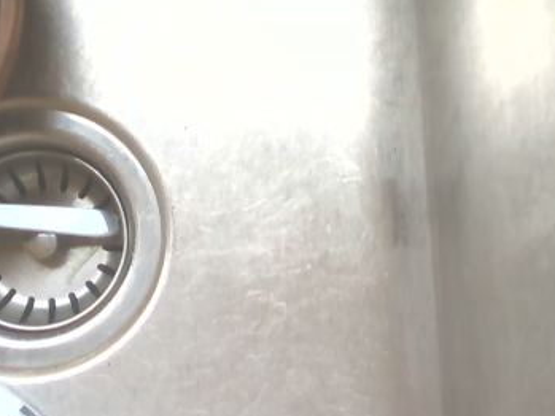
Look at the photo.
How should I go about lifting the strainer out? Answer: Grip the bar across its middle and pull straight up.
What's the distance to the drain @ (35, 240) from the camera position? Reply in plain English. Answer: Measured from the camera, the drain @ (35, 240) is 40.6 cm away.
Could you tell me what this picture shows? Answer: It shows the inside of a scratched stainless steel sink, with a round drain and strainer on the left and bright light reflecting off the metal.
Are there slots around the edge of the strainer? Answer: Yes, dark narrow slots.
